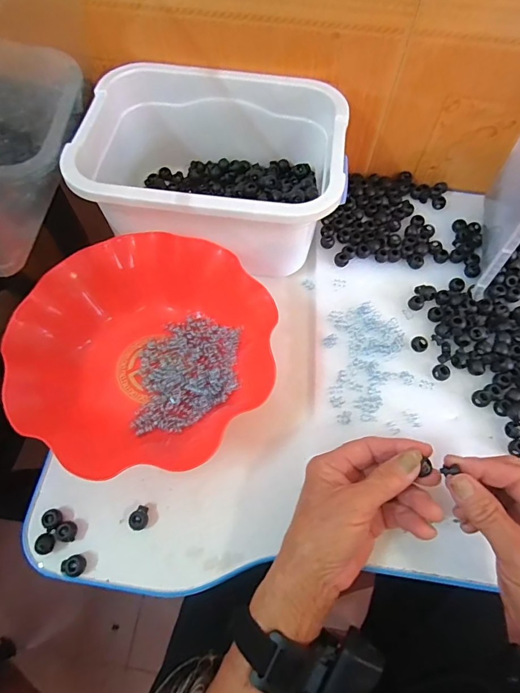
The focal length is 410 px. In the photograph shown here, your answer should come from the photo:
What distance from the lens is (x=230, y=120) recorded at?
46.9 centimetres

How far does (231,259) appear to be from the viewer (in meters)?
0.39

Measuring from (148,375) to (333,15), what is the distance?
1.231 feet

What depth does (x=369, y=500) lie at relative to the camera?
0.29m

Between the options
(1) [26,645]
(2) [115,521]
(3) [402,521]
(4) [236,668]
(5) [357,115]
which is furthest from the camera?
(1) [26,645]

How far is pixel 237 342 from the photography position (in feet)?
1.30

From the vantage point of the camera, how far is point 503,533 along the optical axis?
0.27 meters

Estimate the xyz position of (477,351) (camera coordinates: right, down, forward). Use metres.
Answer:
(0.214, 0.005, 0.405)

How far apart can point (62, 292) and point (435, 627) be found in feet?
1.77

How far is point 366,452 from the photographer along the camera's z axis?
32.3 centimetres

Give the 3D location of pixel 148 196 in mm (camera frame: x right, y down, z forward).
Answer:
(-95, -127, 350)

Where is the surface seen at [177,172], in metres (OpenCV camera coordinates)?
(-0.104, -0.220, 0.521)

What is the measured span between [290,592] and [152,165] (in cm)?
48.0

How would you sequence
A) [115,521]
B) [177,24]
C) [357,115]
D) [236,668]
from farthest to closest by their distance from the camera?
[357,115] > [177,24] > [115,521] > [236,668]

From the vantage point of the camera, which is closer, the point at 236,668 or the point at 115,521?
the point at 236,668

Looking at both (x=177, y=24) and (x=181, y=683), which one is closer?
(x=181, y=683)

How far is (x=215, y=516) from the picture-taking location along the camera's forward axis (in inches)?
13.68

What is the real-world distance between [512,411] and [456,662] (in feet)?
0.97

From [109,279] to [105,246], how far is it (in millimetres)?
33

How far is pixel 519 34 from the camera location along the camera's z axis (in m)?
0.37

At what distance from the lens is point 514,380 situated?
15.28 inches

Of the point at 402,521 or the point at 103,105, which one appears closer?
the point at 402,521

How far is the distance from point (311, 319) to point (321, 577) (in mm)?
241
